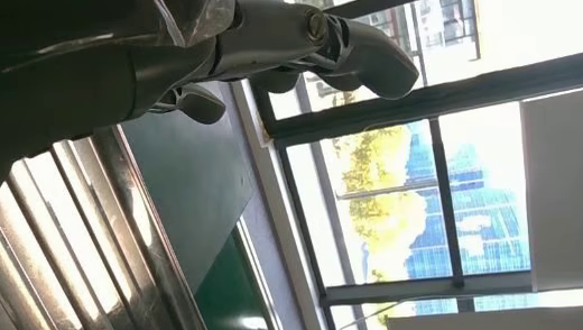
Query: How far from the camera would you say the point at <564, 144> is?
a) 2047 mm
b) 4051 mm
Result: a
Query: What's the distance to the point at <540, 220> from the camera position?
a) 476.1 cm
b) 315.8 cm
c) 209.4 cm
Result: c
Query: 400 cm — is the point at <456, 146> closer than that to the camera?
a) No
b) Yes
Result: b
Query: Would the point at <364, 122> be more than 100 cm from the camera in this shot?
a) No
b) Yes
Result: b
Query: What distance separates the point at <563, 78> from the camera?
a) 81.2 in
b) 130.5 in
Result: a
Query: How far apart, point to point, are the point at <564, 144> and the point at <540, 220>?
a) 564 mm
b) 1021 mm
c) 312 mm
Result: c
